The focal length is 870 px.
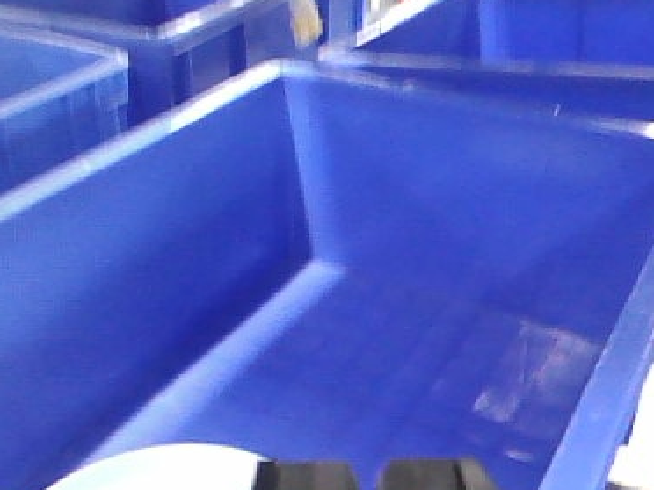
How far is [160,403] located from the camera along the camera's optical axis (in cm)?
59.4

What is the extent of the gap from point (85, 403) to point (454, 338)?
26.8 centimetres

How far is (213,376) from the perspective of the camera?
62.0 centimetres

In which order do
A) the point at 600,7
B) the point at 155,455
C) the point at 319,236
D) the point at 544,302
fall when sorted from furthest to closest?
the point at 600,7
the point at 319,236
the point at 544,302
the point at 155,455

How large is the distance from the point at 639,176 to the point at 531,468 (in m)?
0.21

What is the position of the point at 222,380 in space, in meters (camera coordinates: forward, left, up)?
(0.616, 0.074, -0.096)

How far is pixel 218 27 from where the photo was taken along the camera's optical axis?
2.729 ft

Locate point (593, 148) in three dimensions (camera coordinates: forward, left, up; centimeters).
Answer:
(59.4, -18.2, 6.6)

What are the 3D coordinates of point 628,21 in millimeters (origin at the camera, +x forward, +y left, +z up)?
(913, -315, 233)

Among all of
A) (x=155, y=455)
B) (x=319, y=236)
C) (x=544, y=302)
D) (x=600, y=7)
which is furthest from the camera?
(x=600, y=7)

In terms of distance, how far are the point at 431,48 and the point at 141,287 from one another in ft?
1.46

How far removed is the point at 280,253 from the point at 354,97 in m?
0.15

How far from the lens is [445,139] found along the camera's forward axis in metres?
0.65

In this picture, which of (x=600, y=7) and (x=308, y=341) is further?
(x=600, y=7)

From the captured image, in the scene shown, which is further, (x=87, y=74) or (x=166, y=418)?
(x=87, y=74)

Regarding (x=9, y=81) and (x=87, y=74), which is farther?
(x=9, y=81)

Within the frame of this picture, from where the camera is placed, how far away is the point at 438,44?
902mm

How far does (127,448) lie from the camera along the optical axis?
554mm

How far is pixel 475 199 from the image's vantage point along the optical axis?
65.1 cm

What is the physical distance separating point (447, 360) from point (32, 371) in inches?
11.12

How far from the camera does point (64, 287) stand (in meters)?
0.53

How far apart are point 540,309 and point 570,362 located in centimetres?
5.3

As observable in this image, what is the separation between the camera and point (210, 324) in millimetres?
660
